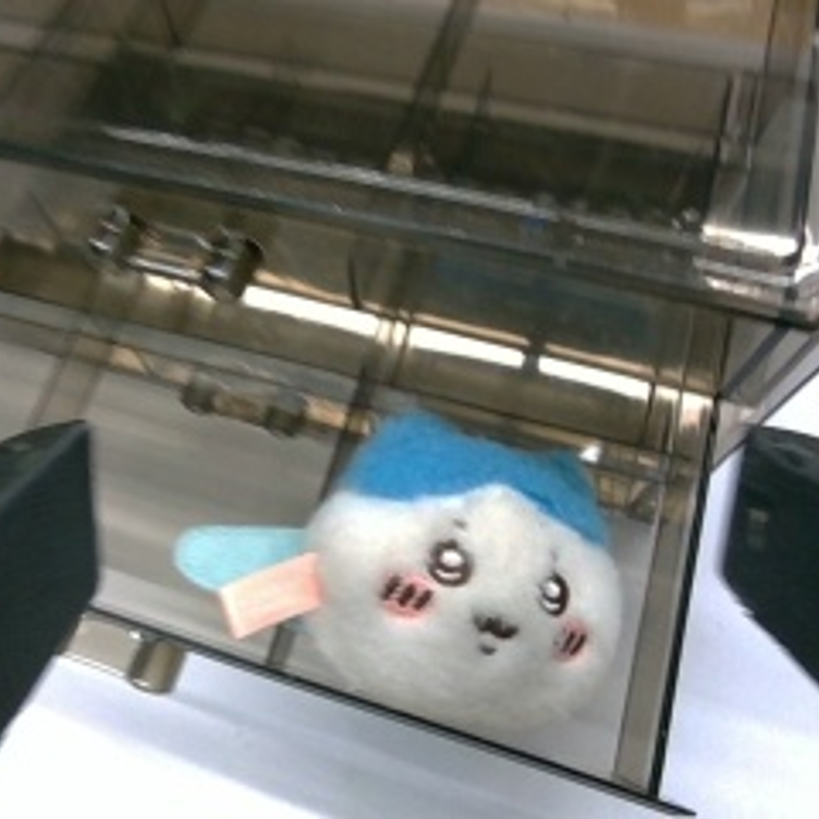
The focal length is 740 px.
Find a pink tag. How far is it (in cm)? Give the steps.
Location: (271, 595)
Edge pixels: (227, 614), (315, 577)
Span in pixels = sqrt((315 - 227)**2 + (614 - 577)**2) = 95 px
Real span ~ 1.8 cm
Depth = focal length * real span / span in pixels = 740 * 1.8 / 95 = 14.0 cm
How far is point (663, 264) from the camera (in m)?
0.12
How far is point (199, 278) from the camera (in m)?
0.14
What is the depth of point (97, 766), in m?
0.19
